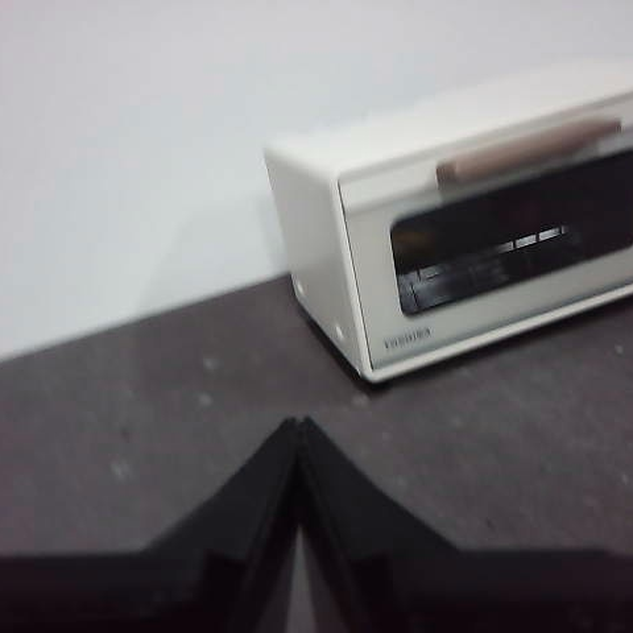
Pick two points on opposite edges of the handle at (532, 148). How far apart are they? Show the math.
Real size ≈ 13.8 cm
Edge pixels: (436, 177), (620, 123)
Apparent size = sqrt((620 - 436)^2 + (177 - 123)^2) = 192 px
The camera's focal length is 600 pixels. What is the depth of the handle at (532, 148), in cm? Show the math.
Depth = focal length * real size / apparent size = 600 * 13.8 / 192 = 43.1 cm
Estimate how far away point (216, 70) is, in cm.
72.0
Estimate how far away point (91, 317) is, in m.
0.78
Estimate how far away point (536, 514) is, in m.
0.37
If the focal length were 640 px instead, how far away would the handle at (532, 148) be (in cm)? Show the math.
Depth = focal length * real size / apparent size = 640 * 13.8 / 192 = 46.0 cm
